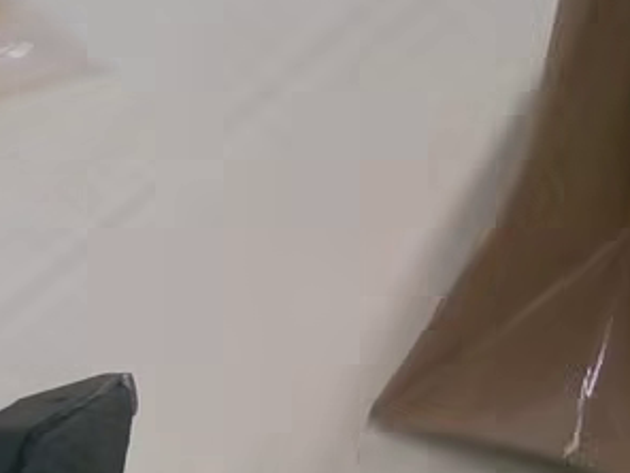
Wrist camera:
Input: what is distance of the point at [137, 103] to the camera
Measure in inches. Leave out the unit.
Output: 13.7
Input: Estimate the distance from the camera to the point at [396, 252]. Measure in inches. Leave out the unit.
Output: 10.4
Input: What's farther from the viewpoint: the point at [207, 165] or the point at [573, 418]?
Output: point at [207, 165]
Input: How far does the camera sit from the point at [458, 399]? Measure in inches. Leave out the unit.
Output: 7.6
